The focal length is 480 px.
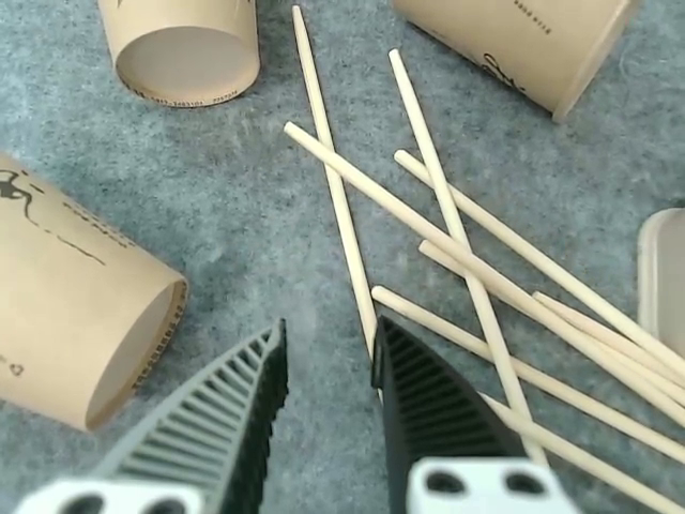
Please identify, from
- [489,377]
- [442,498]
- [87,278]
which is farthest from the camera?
[489,377]

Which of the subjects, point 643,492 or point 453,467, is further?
point 643,492

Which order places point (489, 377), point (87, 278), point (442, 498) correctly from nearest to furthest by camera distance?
point (442, 498) → point (87, 278) → point (489, 377)

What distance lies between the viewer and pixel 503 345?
167 millimetres

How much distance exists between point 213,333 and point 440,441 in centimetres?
11.3

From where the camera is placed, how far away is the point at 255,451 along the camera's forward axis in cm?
9.3

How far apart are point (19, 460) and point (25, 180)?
99 millimetres

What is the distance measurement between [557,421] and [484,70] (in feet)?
0.476

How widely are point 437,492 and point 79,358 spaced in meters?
0.097

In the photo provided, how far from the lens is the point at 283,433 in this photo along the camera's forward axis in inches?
6.62

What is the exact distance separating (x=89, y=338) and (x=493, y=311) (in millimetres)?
131

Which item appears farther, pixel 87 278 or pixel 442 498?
pixel 87 278

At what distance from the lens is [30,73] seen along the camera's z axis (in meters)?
0.212

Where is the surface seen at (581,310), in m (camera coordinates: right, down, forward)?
(0.087, 0.018, 0.176)

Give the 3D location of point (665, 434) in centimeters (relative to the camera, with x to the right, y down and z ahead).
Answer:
(11.0, 5.9, 16.4)

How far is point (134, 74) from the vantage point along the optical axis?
0.599 ft

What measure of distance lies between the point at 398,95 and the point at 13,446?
19.8cm

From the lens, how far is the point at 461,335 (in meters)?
0.172

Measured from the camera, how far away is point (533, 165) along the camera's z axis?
0.197 m

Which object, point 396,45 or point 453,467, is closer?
point 453,467

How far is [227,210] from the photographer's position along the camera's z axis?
7.58 inches

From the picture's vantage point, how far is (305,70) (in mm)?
209

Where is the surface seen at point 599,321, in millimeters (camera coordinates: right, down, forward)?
(93, 22, 175)
